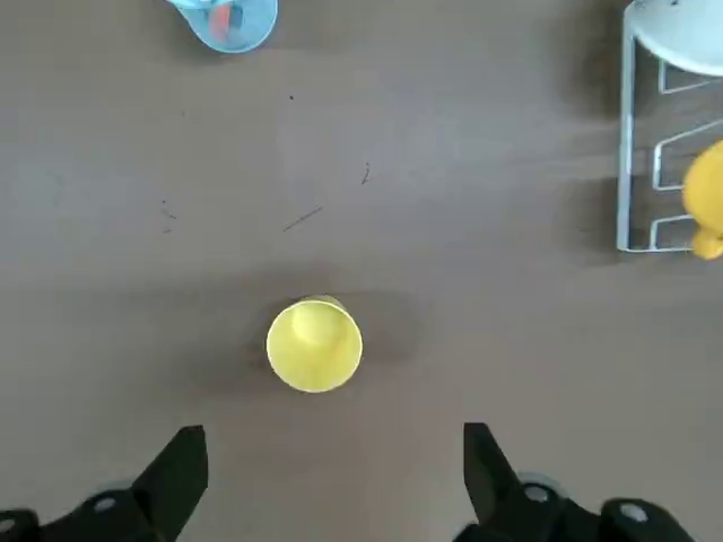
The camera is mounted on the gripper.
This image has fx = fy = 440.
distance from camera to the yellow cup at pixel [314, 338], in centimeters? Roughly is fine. 41
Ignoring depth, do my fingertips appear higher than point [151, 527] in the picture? yes
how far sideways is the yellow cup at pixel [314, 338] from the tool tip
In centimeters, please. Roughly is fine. 4 left
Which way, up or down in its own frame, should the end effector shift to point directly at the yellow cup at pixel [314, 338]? down
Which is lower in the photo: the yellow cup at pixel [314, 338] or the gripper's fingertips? the gripper's fingertips
